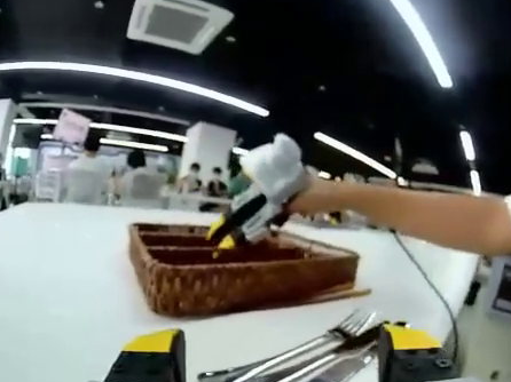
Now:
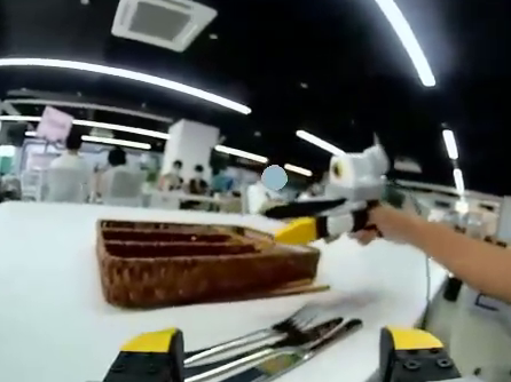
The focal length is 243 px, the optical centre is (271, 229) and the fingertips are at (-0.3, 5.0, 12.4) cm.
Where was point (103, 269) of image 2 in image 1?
[149, 276]
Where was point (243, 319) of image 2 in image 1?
[299, 325]
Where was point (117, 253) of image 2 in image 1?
[165, 260]
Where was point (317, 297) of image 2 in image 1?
[362, 301]
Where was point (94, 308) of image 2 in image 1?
[132, 316]
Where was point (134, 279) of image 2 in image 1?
[186, 288]
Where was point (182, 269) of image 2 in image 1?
[236, 276]
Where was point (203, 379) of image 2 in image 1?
out of view
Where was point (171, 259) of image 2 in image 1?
[224, 265]
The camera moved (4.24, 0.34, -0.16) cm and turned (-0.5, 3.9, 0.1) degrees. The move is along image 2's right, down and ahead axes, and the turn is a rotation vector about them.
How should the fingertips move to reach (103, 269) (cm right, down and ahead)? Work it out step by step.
Same point in image 1: (149, 276)
Lens distortion: too large to triangulate
Depth by eye ≈ 20.4 cm
Right of the camera ≈ -17.3 cm
Down from the camera ≈ 4.1 cm
From the fingertips = (right, down, depth) - fingertips = (-17.3, 4.1, 20.4) - (-0.3, 5.0, 12.4) = (-17.0, -0.9, 8.0) cm
Would the fingertips close on that exact spot? no
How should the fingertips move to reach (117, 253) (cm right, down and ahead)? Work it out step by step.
Same point in image 1: (165, 260)
Lens distortion: too large to triangulate
Depth by eye ≈ 26.9 cm
Right of the camera ≈ -20.1 cm
Down from the camera ≈ 3.1 cm
From the fingertips = (right, down, depth) - fingertips = (-20.1, 3.1, 26.9) - (-0.3, 5.0, 12.4) = (-19.8, -1.9, 14.5) cm
Would the fingertips close on that exact spot? no
